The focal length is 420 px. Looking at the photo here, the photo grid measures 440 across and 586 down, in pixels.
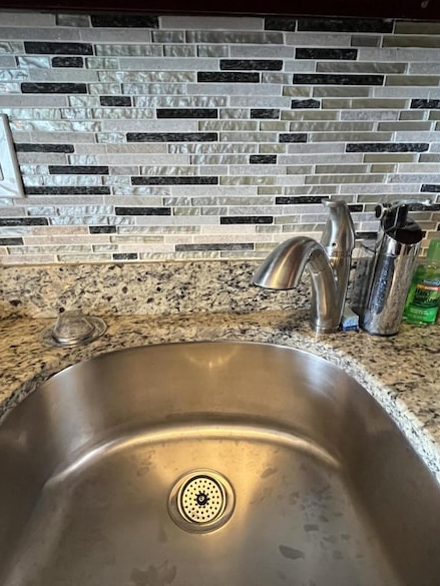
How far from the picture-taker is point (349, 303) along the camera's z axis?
34.6 inches

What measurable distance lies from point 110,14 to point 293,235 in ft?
1.53

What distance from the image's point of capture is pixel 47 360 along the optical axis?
729 mm

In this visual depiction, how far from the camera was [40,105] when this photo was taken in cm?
69

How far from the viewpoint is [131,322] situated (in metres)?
0.84

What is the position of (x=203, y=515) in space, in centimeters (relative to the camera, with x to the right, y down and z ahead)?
(-3, 38, 70)

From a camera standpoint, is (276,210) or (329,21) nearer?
(329,21)

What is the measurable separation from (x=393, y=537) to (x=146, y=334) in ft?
1.73

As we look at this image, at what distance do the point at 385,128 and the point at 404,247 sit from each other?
22cm

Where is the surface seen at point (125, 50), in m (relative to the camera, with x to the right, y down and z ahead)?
(-0.15, -0.37, 0.67)

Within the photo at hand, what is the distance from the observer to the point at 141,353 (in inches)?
31.2

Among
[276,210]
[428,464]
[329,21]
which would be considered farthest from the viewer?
[276,210]

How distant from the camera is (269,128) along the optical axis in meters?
0.74

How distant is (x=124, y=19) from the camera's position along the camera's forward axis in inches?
25.7

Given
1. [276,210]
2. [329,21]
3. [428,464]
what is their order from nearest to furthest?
[428,464], [329,21], [276,210]

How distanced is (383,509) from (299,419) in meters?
0.22

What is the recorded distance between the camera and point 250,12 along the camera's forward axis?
64cm

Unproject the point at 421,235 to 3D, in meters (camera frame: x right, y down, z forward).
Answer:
(0.34, -0.10, 0.73)

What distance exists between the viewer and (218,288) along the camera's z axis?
852 mm

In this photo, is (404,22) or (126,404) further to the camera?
(126,404)

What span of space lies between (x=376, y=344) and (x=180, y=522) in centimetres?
46

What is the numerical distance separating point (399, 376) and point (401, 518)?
21 cm

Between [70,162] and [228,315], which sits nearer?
[70,162]
